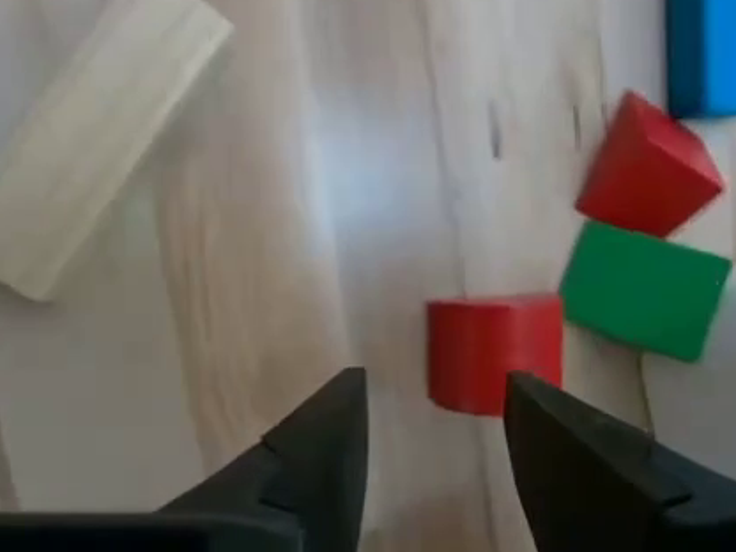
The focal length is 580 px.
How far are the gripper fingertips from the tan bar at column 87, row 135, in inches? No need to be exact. approx. 4 inches
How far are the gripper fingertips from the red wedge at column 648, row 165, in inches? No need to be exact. approx. 4 inches
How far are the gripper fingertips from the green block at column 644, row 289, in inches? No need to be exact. approx. 3 inches
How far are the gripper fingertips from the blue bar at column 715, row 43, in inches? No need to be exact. approx. 5 inches
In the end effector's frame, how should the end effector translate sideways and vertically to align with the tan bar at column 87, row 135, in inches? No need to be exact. 3 inches left, then 2 inches up
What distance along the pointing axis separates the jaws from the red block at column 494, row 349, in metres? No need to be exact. approx. 0.04 metres
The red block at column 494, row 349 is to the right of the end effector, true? yep
